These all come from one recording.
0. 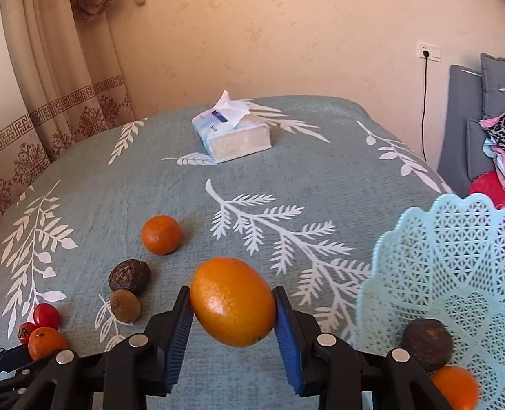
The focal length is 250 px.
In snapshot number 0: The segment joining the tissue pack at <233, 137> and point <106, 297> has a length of 26 centimeters.
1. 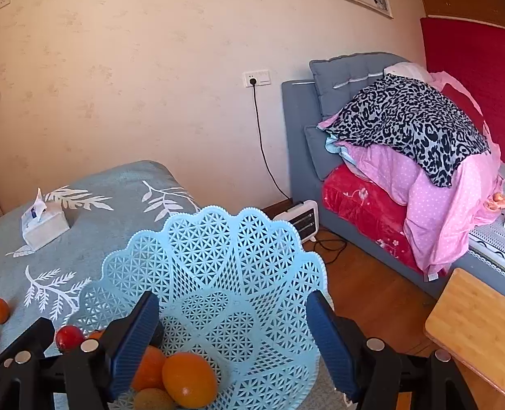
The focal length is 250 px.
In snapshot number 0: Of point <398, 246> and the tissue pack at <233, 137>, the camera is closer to point <398, 246>.
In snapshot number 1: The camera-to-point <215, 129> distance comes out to 133 centimeters.
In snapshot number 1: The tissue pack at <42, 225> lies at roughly 34 centimeters from the camera.
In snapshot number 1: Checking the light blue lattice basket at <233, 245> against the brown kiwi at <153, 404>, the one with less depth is the brown kiwi.
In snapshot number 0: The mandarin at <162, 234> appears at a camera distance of 22 centimeters.
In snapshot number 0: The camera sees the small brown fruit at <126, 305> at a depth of 17 centimeters.
